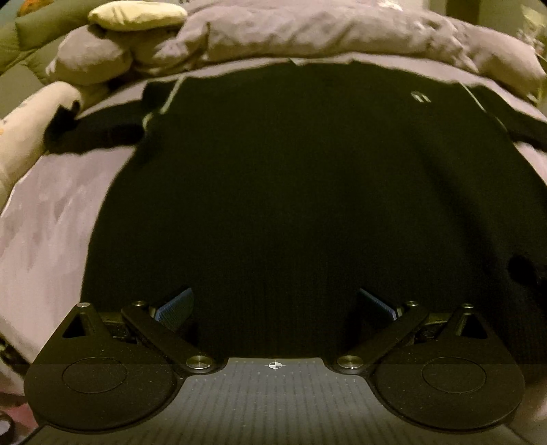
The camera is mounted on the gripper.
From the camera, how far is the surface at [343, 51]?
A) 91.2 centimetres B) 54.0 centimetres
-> B
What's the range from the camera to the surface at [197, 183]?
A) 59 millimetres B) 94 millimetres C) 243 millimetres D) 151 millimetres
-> C
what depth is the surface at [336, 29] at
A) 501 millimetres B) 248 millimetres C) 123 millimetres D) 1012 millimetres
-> A
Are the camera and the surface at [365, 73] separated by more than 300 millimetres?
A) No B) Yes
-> B
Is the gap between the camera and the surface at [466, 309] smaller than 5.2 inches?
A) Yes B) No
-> A
